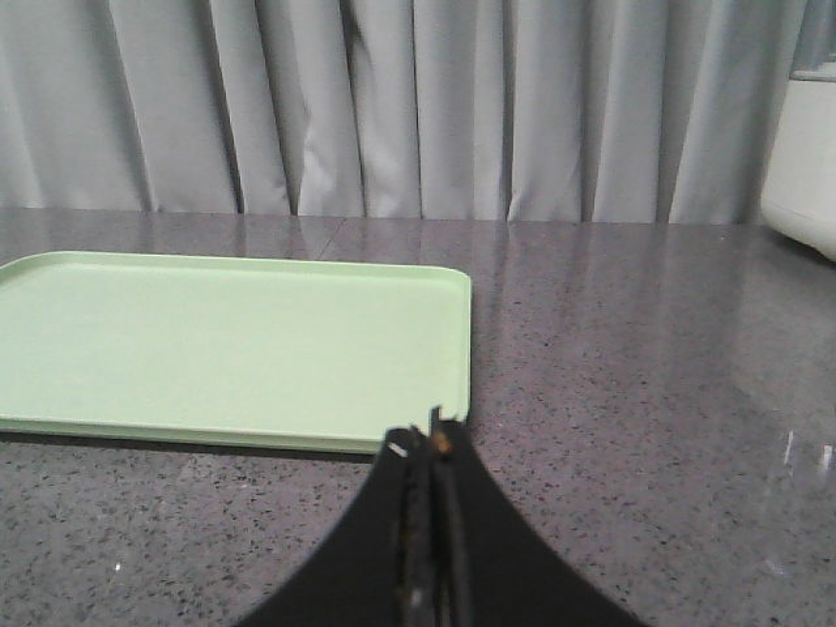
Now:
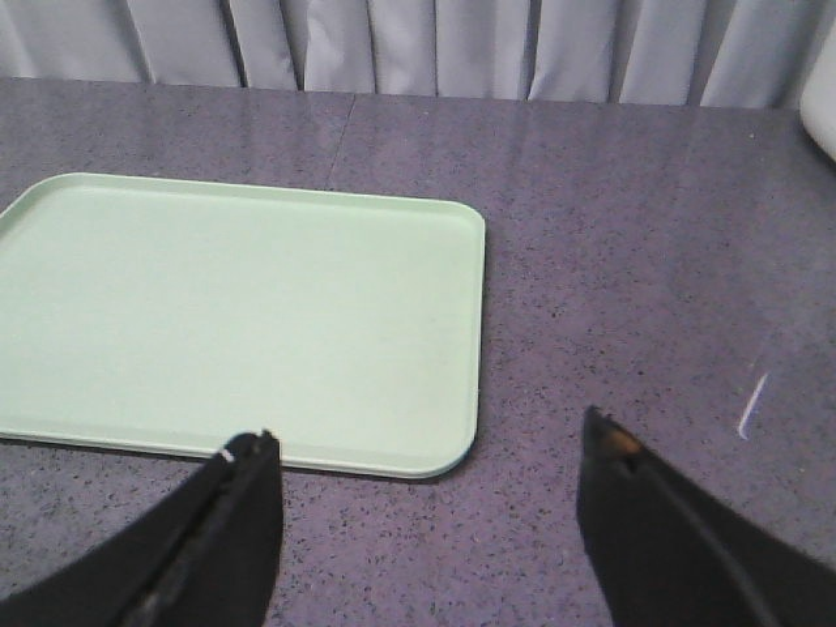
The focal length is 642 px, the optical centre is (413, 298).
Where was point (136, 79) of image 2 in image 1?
[138, 207]
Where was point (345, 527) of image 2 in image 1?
[318, 500]
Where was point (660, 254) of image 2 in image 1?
[649, 306]
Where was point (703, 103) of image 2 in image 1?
[671, 220]
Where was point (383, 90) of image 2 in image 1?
[371, 214]
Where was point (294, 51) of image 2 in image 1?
[290, 183]
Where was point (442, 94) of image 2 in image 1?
[426, 217]
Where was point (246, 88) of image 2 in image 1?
[242, 213]
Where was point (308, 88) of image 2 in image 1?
[301, 213]
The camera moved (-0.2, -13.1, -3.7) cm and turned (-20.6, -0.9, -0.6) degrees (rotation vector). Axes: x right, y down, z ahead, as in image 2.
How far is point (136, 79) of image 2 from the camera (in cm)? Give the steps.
In image 1: (138, 207)
Lens distortion: small
Without the rotation = (138, 207) rotated by (20.6, 0.9, 0.6) degrees = (118, -55)
Parallax in y = -55 - 79 = -134 px
Pixels from centre = -55 - 298 = -353 px
Depth = (focal length · move down - pixels from centre · move ahead) / parallax = (642 · (-13.1) - (-353) · (-3.7)) / (-134) = (-8410.2 - 1306.1) / (-134) = -9716.3 / (-134) = 72.5 cm
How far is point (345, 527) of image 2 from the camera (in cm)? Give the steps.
In image 1: (318, 500)
Lens distortion: small
Without the rotation = (318, 500) rotated by (20.6, 0.9, 0.6) degrees = (332, 262)
Parallax in y = 262 - 527 = -265 px
Pixels from centre = 262 - 298 = -36 px
Depth = (focal length · move down - pixels from centre · move ahead) / parallax = (642 · (-13.1) - (-36) · (-3.7)) / (-265) = (-8410.2 - 133.2) / (-265) = -8543.4 / (-265) = 32.2 cm
